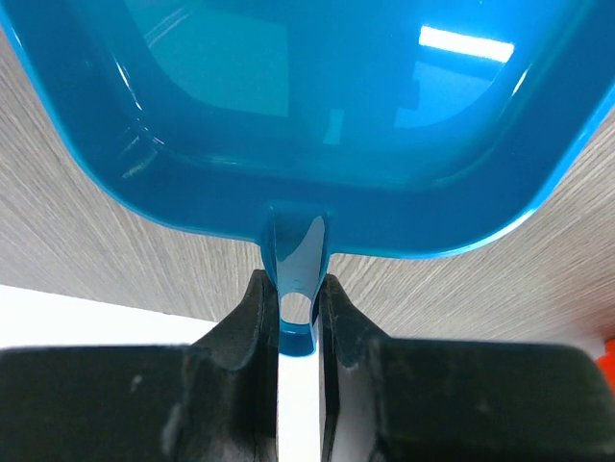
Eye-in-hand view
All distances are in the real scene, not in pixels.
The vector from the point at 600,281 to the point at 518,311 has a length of 0.051 meters.
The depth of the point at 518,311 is 0.222 meters.
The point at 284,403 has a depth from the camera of 0.356 meters.
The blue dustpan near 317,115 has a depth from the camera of 0.108 meters.
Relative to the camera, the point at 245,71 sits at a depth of 0.101 meters.
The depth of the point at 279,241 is 0.115 meters.
